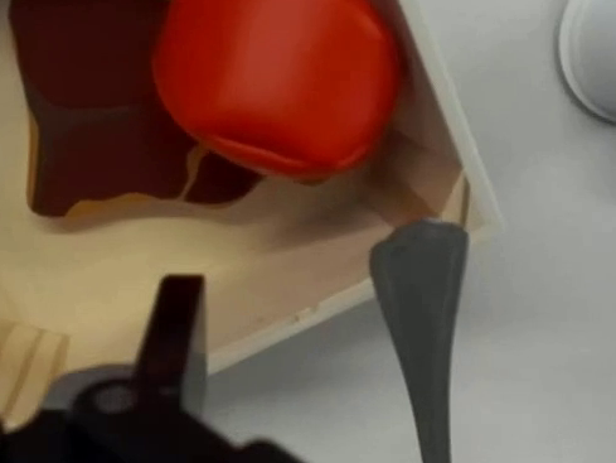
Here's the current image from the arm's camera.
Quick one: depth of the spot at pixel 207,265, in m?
approximately 0.262 metres
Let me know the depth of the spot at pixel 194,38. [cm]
approximately 20.0 centimetres
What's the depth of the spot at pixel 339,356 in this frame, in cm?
approximately 28.1 centimetres
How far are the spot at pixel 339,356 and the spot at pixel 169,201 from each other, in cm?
approximately 7.1 centimetres
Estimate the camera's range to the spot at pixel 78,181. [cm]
approximately 23.8 centimetres
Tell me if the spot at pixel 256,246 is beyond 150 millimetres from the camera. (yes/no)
yes
